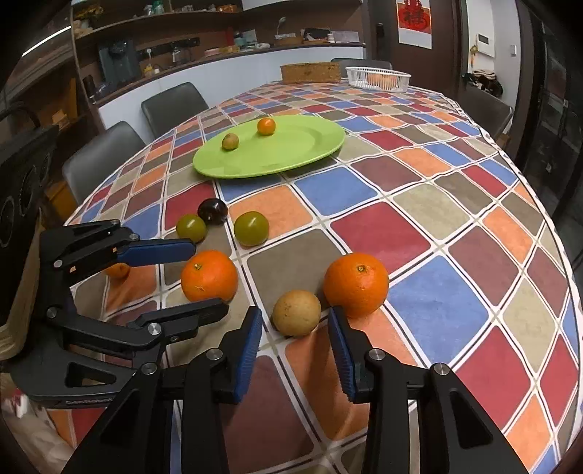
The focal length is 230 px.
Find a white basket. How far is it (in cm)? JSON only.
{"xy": [367, 78], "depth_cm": 58.9}
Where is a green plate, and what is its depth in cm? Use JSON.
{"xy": [300, 140], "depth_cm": 30.5}
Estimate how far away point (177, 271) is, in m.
0.178
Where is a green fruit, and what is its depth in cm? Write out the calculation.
Position in the image: (251, 226)
Edge pixels: (251, 211), (251, 246)
Span in the image = 246 - 211 = 35 px
Actual span ≈ 2.8 cm
Distance from the camera = focal length · actual span / span in the image = 230 · 2.8 / 35 = 18.4 cm
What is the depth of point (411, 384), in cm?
6.4
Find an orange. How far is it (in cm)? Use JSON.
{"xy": [355, 280], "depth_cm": 11.9}
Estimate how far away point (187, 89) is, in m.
0.908
